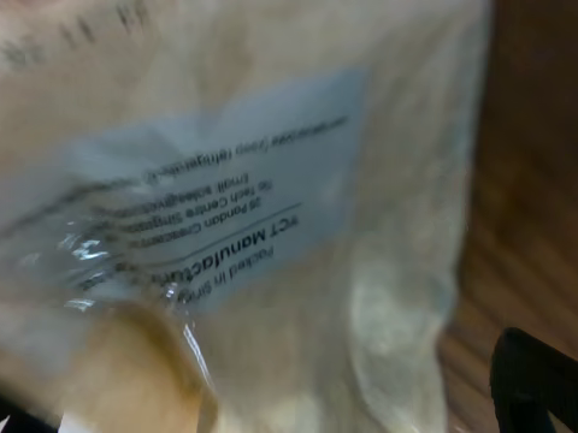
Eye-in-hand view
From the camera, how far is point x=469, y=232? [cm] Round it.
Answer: Estimated at 12 cm.
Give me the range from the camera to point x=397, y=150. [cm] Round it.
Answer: It's 11 cm away.
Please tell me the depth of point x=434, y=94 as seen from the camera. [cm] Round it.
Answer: Point x=434, y=94 sits about 11 cm away.
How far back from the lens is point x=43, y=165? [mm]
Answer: 108 mm, roughly.
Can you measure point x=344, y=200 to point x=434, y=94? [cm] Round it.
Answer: It comes to 4 cm.
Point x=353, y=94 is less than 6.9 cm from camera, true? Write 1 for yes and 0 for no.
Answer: 0
